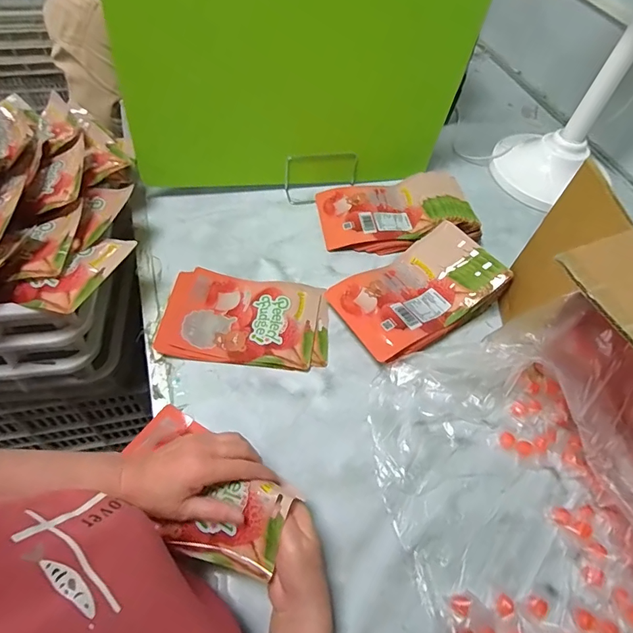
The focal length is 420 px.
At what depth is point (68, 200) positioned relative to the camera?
63.1 cm

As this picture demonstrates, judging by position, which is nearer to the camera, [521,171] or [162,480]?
[162,480]

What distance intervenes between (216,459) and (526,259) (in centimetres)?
55.1

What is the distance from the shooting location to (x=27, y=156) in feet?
2.294

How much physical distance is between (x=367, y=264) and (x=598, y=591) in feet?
1.860

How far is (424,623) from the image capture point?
1.547ft

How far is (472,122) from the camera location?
1.151 meters

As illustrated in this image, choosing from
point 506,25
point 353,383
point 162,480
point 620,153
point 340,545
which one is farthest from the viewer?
point 506,25

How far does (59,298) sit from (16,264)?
3.72 inches

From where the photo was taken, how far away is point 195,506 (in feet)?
1.379

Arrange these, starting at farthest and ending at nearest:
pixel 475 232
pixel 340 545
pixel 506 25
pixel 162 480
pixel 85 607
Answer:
pixel 506 25 → pixel 475 232 → pixel 340 545 → pixel 162 480 → pixel 85 607

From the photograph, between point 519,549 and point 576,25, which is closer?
point 519,549

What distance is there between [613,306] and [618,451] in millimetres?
259

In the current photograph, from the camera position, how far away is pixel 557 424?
616 mm

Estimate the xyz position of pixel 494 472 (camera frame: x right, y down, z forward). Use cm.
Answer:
(24.6, 21.5, 58.2)

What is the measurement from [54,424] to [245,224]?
1.968ft

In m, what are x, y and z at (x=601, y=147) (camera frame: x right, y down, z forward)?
(0.709, -0.419, 1.045)

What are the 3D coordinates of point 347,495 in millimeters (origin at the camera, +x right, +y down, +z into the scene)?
(40, 233, 547)

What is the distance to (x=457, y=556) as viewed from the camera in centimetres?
51.6

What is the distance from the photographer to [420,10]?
2.336ft

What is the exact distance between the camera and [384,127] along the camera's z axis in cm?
83.8

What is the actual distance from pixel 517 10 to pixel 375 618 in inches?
60.72
